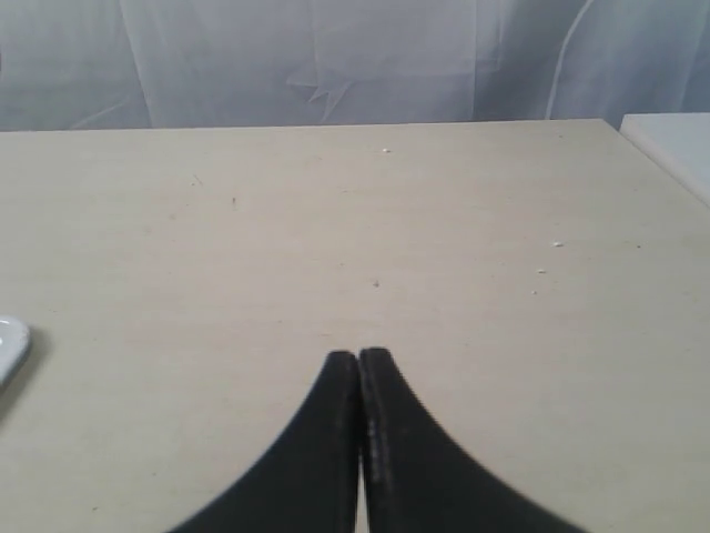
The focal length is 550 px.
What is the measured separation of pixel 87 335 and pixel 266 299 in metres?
0.125

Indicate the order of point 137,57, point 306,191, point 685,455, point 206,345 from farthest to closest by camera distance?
point 137,57 > point 306,191 > point 206,345 > point 685,455

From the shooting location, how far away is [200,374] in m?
0.352

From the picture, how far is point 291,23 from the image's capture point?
2.469ft

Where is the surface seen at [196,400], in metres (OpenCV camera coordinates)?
(-0.095, 0.096, 0.335)

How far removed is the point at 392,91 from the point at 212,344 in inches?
21.59

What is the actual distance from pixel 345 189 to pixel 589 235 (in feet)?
0.766

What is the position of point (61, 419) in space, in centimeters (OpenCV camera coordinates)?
(-17.1, 10.3, 32.3)

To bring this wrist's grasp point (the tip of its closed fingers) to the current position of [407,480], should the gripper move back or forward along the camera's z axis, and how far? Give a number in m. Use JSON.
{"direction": "back", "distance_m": 0.051}

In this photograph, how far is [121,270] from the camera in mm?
443

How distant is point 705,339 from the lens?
1.246 feet

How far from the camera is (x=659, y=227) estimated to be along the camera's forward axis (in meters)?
0.498

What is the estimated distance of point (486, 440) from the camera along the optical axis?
1.026 ft

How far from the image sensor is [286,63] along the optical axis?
78.5 cm

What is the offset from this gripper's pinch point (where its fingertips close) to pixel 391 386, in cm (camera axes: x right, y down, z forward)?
(0.5, -0.8, -2.3)

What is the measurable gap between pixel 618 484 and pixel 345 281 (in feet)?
0.736

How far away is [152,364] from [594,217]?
0.401 meters

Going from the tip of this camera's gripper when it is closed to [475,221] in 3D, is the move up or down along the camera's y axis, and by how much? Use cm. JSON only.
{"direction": "up", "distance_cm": 5.4}

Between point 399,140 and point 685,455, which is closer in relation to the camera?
point 685,455

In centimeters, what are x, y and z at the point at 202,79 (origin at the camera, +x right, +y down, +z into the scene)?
(-21.9, -23.9, 80.0)

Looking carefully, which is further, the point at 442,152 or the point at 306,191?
the point at 442,152

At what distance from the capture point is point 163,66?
31.08 inches

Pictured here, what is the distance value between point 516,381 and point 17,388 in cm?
31.2

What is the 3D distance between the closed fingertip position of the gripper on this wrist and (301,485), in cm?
5.2

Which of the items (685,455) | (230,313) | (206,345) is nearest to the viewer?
(685,455)

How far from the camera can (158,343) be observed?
0.374 meters

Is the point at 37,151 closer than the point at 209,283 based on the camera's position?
No
